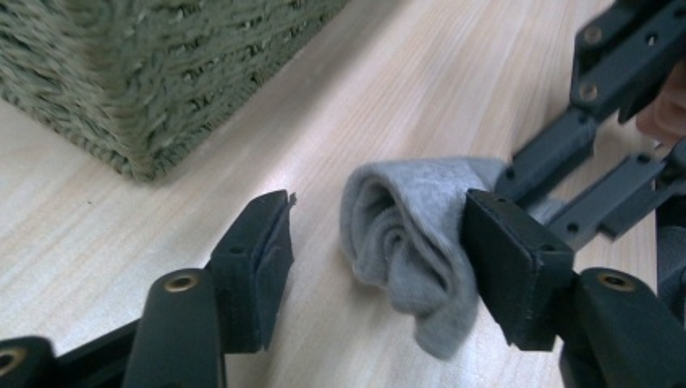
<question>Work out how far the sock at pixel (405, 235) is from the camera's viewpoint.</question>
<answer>0.088m.</answer>
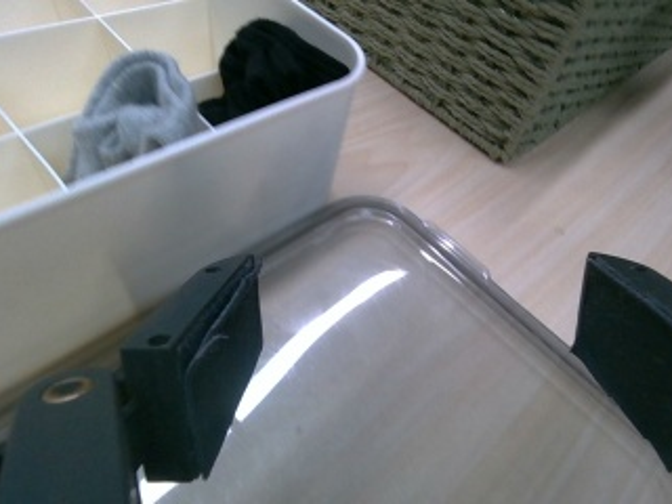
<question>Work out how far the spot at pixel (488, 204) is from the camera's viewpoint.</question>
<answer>0.248m.</answer>
